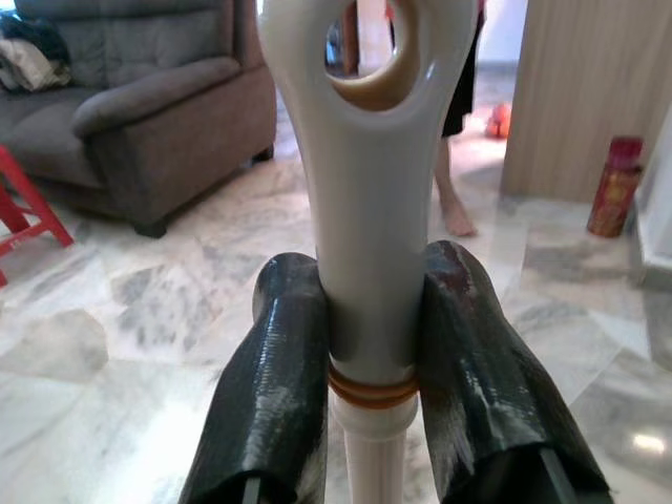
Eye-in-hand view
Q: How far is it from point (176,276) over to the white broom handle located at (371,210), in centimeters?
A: 151.9 cm
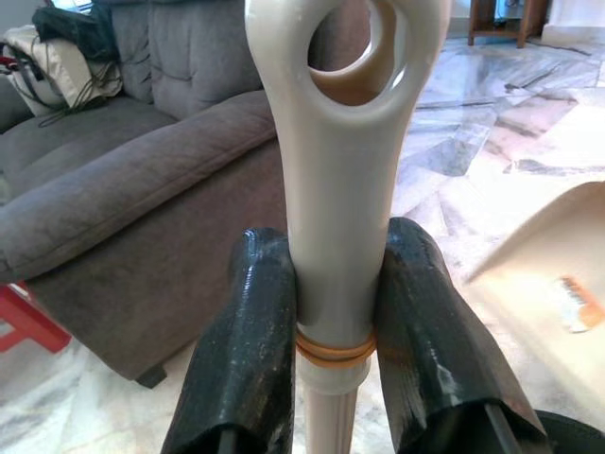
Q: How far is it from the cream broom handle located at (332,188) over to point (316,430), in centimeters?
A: 9.9 cm
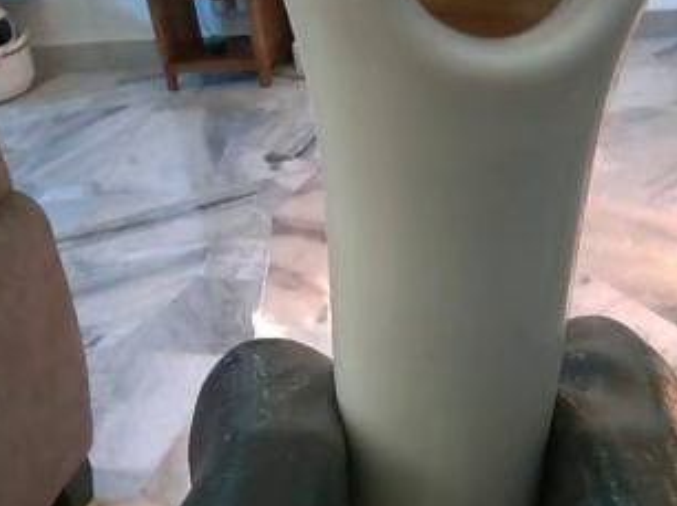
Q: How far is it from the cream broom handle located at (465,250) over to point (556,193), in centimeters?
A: 0.8 cm
